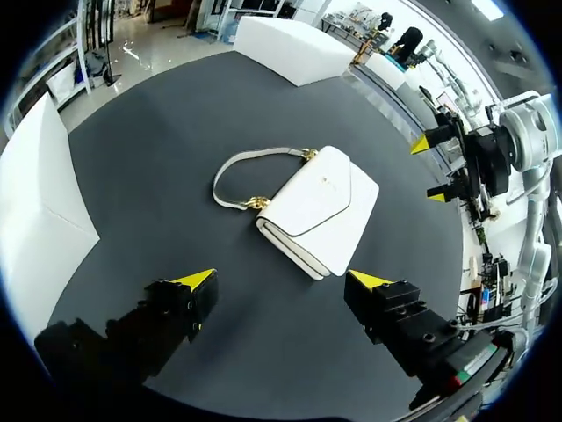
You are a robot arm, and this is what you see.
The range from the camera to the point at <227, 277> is 237 millimetres.
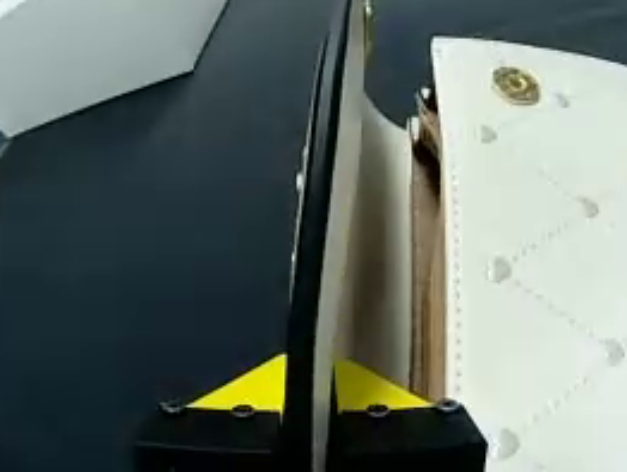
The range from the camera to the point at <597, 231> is 135 millimetres.
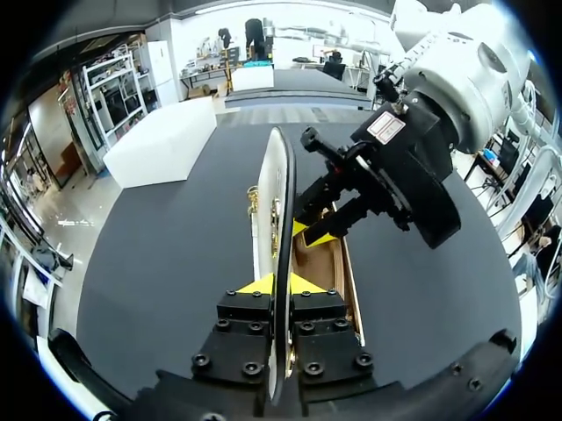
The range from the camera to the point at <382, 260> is 318 millimetres.
